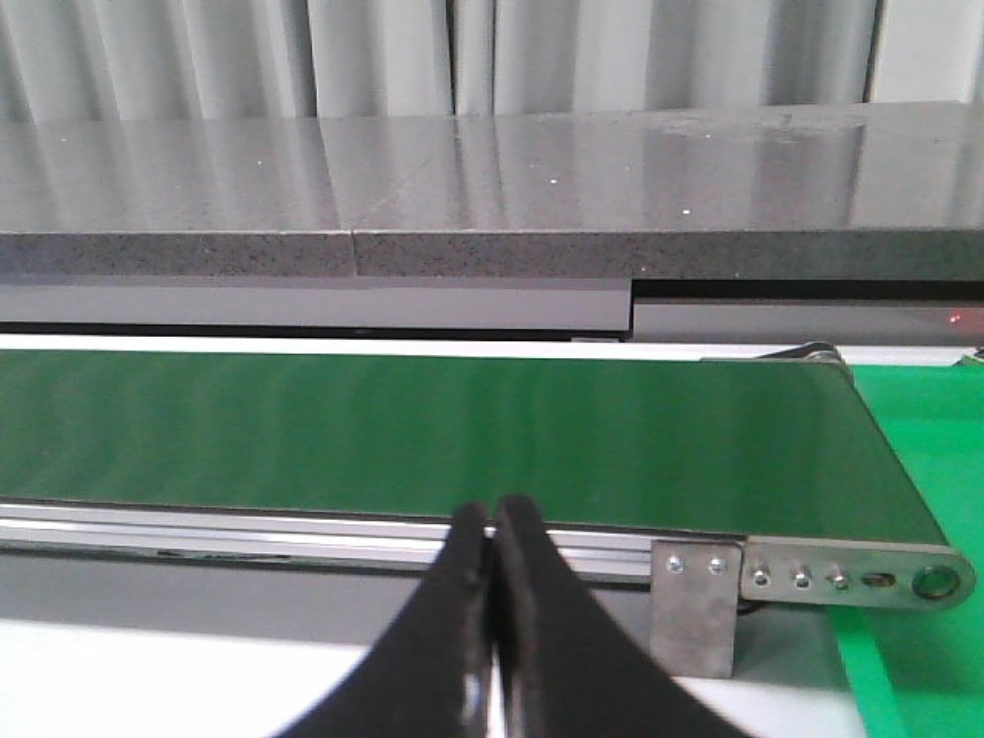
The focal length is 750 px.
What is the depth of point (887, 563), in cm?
27.7
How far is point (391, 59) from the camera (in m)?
1.027
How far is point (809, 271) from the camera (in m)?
0.551
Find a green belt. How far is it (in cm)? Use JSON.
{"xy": [432, 438], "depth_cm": 36.2}
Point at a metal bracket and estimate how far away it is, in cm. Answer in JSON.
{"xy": [695, 601], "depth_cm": 29.8}
